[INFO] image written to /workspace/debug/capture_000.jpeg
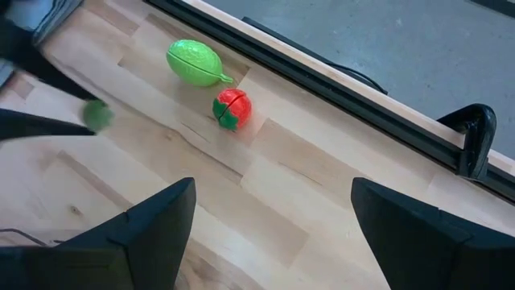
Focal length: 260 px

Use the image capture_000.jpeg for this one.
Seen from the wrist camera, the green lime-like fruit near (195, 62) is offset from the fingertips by eight centimetres to the left.
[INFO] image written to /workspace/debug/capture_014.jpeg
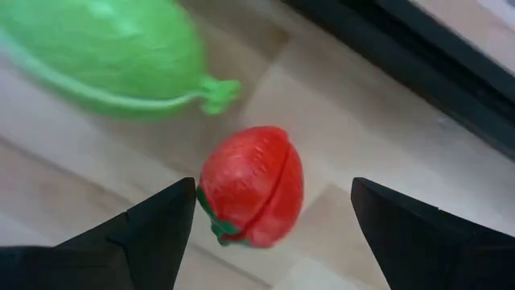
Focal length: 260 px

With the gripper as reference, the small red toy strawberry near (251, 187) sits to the left.
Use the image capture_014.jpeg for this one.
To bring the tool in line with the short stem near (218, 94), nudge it left.
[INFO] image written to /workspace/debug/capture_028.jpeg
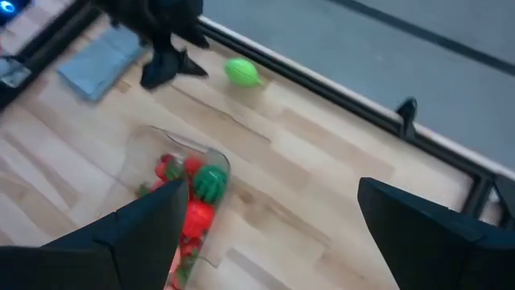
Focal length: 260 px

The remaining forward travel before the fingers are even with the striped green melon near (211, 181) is twenty-eight centimetres.
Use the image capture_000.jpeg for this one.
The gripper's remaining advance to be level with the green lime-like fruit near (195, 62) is twenty-two centimetres.
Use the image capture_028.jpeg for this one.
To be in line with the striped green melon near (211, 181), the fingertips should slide eight centimetres to the left.
